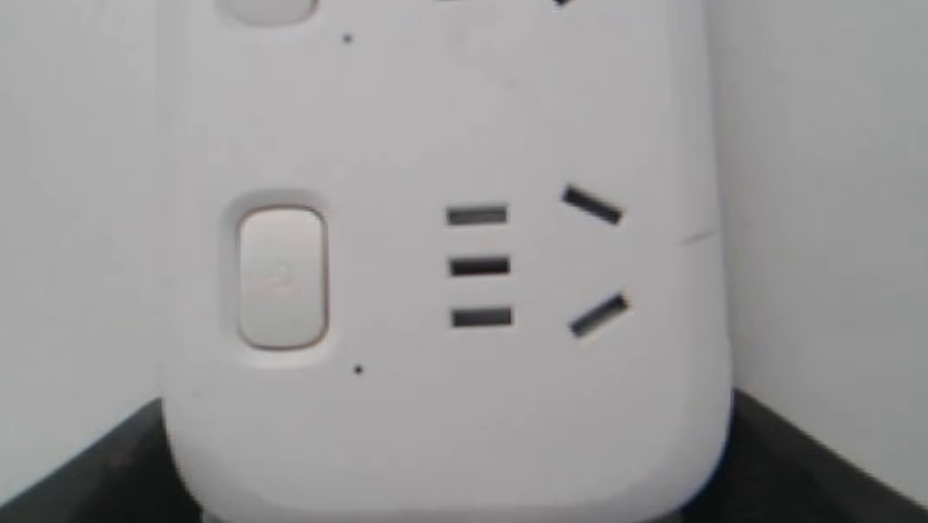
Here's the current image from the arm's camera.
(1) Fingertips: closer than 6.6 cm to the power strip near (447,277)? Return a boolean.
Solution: True
